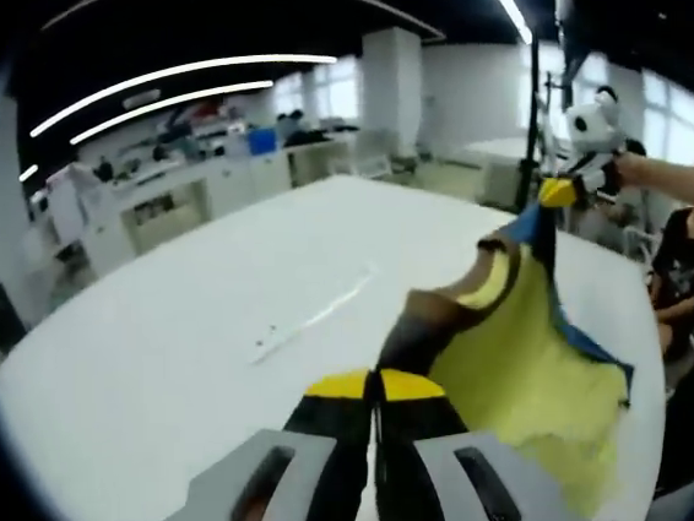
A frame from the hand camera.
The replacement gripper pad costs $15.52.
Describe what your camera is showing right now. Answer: Two grippers with yellow tips hold up a yellowish-green cloth with dark and blue edges over a white table in an office-like room.
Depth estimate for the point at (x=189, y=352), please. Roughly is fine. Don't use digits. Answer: one foot
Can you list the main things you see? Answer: Grippers, cloth, white table, desks, people, ceiling lights
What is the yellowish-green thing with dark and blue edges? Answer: A piece of cloth, possibly a garment
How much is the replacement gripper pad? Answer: $15.52
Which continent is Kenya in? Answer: Africa
